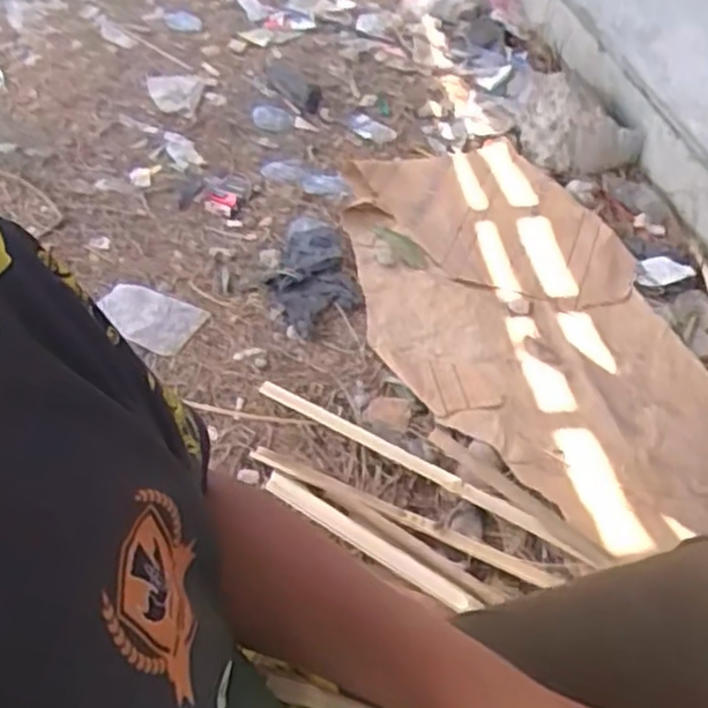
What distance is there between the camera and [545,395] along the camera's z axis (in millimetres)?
1206

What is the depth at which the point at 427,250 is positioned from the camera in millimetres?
1455

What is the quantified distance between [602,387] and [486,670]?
3.071 feet

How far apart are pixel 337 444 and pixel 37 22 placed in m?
1.366

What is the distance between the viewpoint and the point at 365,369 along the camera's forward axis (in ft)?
3.973

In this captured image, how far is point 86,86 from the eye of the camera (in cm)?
167.5

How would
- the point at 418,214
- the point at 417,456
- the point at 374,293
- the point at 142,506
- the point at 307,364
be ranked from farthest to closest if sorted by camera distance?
1. the point at 418,214
2. the point at 374,293
3. the point at 307,364
4. the point at 417,456
5. the point at 142,506

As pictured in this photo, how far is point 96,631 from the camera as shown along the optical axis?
232mm

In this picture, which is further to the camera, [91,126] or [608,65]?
[608,65]

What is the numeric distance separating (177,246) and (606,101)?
1.149m

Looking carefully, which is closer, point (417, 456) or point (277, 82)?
point (417, 456)

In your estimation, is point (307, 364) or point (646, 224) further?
point (646, 224)

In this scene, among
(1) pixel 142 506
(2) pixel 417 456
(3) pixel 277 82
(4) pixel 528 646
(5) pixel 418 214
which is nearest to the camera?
(1) pixel 142 506

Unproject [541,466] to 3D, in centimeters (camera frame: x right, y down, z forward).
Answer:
(26.6, 15.9, 109.5)

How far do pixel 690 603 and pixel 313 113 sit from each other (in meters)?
1.472

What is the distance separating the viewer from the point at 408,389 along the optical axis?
3.858 ft

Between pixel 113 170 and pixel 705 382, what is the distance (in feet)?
3.662

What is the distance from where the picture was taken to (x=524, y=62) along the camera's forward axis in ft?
6.869

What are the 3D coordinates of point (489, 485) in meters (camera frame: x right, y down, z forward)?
(0.181, 0.177, 1.035)

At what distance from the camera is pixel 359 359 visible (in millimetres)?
1225

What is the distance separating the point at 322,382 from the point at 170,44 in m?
1.093

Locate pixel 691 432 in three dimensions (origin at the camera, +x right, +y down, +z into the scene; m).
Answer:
(0.513, 0.120, 1.175)

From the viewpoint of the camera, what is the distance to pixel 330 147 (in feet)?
5.398
